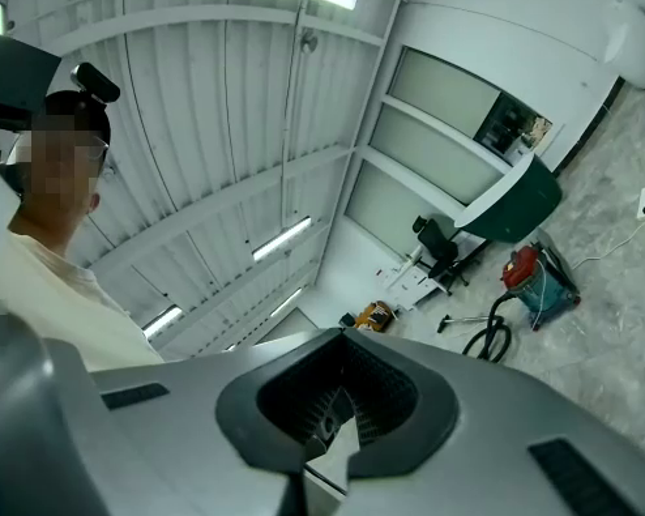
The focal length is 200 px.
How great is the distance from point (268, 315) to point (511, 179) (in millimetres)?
6172

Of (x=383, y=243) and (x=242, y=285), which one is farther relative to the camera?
(x=383, y=243)

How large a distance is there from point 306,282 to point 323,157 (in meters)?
4.324

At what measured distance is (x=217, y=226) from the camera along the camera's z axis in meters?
2.354

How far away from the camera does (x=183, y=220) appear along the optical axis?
176.2 centimetres

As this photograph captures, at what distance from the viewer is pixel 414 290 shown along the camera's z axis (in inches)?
137.53

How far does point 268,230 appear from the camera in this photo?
3.238 meters

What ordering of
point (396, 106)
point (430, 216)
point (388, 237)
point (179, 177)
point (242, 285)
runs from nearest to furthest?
1. point (179, 177)
2. point (396, 106)
3. point (430, 216)
4. point (242, 285)
5. point (388, 237)

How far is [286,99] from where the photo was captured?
1.514 meters

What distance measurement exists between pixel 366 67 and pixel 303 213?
8.848ft

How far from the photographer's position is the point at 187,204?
182.5 cm

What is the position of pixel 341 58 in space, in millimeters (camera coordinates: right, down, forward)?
(180, -2386, 1674)

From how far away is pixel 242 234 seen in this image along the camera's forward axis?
2.826 metres

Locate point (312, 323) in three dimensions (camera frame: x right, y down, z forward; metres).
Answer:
(-0.342, 2.203, 6.602)

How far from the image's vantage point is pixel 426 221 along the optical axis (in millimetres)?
3001

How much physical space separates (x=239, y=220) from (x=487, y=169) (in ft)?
11.452

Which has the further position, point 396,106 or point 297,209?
point 297,209

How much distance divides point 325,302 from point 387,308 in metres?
2.461

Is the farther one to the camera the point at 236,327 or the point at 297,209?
the point at 236,327

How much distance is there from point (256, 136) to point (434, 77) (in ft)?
8.004

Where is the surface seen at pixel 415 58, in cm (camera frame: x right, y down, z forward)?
(122.3, -267.4, 169.6)

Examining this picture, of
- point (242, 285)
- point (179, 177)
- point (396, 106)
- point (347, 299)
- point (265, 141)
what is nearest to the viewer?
point (179, 177)

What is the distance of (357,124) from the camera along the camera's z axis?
8.616 ft
